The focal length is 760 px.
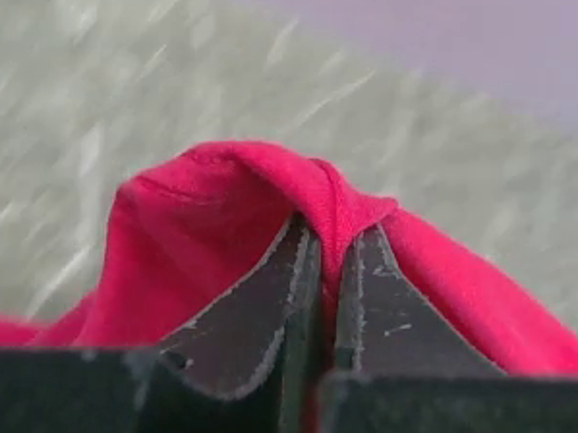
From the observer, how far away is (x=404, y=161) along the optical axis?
72.9 centimetres

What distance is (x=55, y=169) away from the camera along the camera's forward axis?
1.787ft

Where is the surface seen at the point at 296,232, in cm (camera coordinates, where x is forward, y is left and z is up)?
(13.0, -0.2, -0.3)

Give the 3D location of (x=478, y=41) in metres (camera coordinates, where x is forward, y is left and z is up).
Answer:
(0.733, -0.190, 0.175)

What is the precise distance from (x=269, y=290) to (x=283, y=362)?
0.022 metres

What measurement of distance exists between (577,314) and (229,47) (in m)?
0.457

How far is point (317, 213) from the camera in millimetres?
133

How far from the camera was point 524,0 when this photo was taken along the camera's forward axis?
67.2 cm

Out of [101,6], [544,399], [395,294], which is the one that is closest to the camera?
[544,399]

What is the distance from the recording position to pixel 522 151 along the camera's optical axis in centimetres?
83.5

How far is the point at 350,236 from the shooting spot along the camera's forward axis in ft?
0.418

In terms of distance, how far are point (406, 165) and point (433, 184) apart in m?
0.035

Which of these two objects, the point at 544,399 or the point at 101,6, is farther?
the point at 101,6

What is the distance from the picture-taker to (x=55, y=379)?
0.117 feet

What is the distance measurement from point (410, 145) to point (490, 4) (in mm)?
157

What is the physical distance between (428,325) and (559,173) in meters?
0.827

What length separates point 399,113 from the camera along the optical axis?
745mm

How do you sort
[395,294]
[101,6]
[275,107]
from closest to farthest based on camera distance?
[395,294], [101,6], [275,107]

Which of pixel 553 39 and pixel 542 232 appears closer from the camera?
pixel 553 39

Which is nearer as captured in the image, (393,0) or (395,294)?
(395,294)

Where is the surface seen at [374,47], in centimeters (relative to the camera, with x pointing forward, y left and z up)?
(74.8, -8.6, 17.0)

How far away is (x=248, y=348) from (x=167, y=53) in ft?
1.866

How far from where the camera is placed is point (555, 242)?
0.810 m
